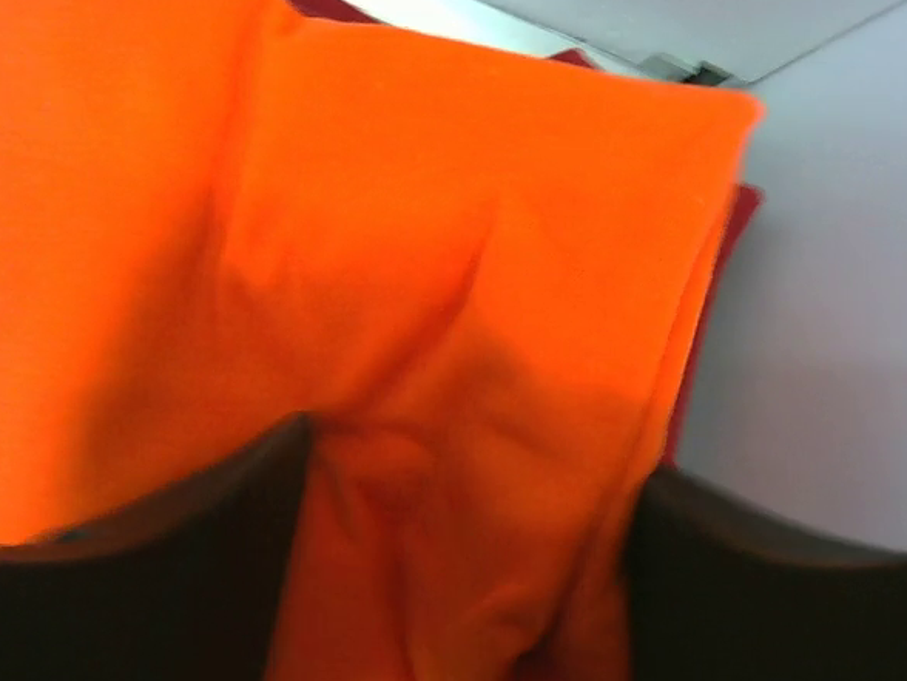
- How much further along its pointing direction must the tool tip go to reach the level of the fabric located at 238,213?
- 1.2 in ahead.
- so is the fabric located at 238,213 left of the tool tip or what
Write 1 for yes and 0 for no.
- 1
